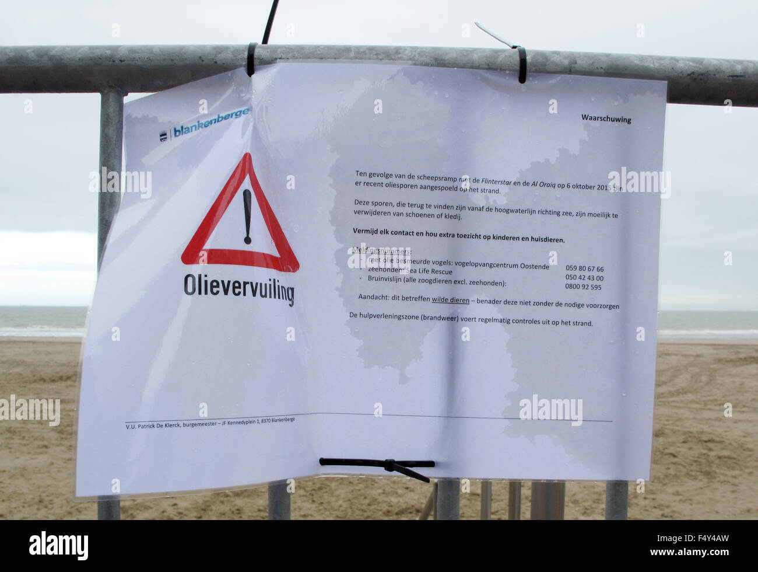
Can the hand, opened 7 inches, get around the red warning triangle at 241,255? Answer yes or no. Yes.
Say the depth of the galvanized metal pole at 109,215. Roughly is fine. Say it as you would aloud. Twenty inches.
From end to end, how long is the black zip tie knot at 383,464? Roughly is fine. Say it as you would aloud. Three inches.
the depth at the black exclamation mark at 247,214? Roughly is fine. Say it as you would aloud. Twenty inches.
